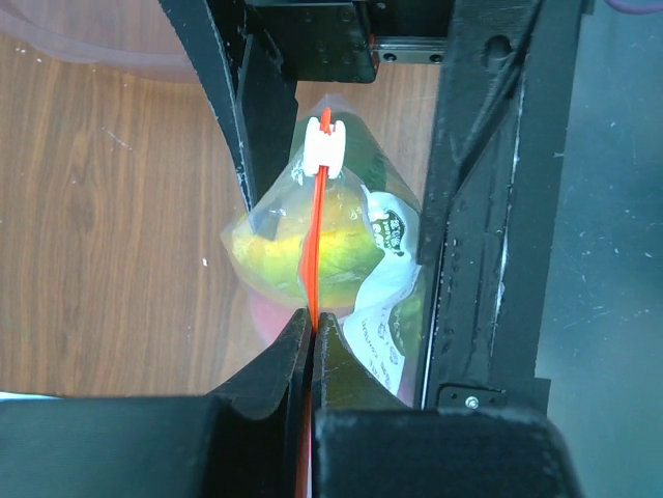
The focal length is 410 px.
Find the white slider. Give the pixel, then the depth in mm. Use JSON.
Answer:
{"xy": [323, 150], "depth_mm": 142}

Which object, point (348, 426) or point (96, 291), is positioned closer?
point (348, 426)

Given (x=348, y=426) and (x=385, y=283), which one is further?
(x=385, y=283)

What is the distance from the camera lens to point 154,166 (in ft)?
1.420

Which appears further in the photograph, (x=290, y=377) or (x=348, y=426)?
(x=290, y=377)

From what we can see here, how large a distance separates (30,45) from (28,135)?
9.6 centimetres

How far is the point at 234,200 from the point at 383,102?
189mm

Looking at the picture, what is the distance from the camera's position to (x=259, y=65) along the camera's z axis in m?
0.154

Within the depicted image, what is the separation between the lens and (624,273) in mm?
418

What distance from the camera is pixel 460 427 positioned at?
0.032 m

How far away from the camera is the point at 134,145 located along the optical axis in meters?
0.432

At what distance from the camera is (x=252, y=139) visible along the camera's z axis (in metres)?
0.156

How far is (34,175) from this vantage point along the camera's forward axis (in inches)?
17.17

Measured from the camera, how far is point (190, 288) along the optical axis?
437 millimetres

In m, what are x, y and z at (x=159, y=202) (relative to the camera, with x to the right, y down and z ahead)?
(-0.194, -0.053, 0.434)

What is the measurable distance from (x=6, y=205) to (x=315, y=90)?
14.20 inches

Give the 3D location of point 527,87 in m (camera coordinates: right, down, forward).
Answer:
(0.196, -0.170, 0.414)

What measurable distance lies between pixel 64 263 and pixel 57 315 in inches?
2.34
